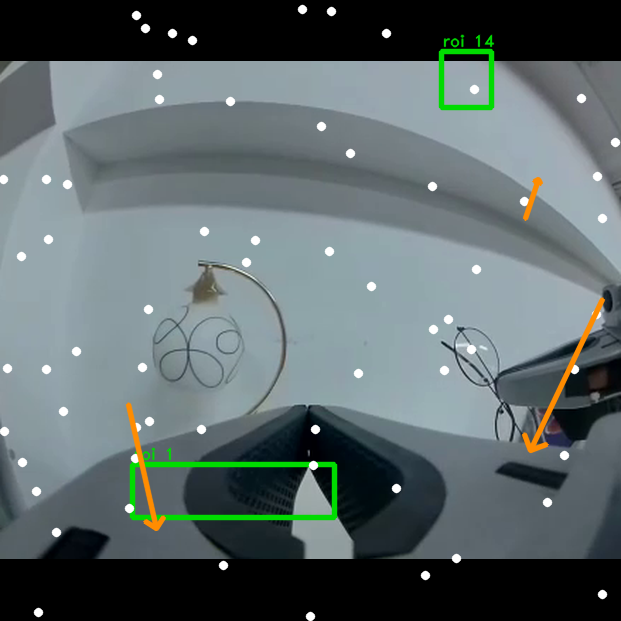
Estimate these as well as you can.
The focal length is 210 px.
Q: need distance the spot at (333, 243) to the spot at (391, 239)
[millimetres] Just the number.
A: 150
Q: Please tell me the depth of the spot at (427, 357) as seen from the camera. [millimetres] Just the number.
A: 486
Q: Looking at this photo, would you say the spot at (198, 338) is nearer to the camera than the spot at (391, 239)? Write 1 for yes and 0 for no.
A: 1
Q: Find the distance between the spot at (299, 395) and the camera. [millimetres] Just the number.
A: 431
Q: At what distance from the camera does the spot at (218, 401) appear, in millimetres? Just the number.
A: 403
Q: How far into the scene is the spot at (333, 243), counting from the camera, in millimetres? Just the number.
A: 464
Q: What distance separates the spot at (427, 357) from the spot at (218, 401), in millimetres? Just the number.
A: 492
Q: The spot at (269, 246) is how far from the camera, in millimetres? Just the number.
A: 440
